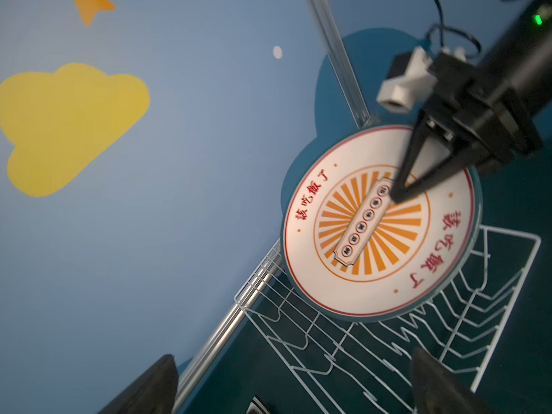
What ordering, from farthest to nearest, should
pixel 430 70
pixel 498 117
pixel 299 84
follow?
pixel 299 84
pixel 430 70
pixel 498 117

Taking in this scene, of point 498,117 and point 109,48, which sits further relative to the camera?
point 109,48

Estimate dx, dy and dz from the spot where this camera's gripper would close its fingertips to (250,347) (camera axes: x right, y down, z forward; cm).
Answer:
(-6.6, 26.9, 46.8)

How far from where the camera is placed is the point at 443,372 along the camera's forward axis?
6.7 cm

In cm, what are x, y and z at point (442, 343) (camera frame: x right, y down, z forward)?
(26.8, 20.3, 33.6)

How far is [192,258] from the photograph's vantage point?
53.8 centimetres

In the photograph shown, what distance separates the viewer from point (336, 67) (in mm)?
705

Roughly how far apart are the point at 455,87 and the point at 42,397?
72.5 centimetres

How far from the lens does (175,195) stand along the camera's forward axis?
19.82 inches

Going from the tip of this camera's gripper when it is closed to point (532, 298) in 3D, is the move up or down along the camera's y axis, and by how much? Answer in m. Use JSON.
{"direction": "down", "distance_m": 0.066}

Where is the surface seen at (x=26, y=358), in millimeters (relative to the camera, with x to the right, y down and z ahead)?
(-427, 241, 399)

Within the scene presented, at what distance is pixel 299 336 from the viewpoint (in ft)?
1.612

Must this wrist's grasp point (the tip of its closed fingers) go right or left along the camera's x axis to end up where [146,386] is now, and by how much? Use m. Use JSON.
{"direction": "left", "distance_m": 0.048}

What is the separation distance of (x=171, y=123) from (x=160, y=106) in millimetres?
32

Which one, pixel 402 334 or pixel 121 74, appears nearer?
pixel 402 334

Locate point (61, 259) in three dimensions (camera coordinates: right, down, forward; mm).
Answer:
(-365, 86, 413)

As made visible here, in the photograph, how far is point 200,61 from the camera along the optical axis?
0.505m

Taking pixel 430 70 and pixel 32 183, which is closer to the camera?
pixel 430 70

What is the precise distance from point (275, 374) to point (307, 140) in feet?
1.851

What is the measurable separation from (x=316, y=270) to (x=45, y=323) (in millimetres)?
488

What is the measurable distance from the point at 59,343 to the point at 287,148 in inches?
23.99

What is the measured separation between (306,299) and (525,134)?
0.212 metres

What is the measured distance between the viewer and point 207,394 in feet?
1.776

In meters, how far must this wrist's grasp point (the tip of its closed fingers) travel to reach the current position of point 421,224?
0.178

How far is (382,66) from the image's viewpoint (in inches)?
25.47

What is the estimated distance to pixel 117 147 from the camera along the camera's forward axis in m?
0.442

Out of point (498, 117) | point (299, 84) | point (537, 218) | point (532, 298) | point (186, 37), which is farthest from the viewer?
point (299, 84)
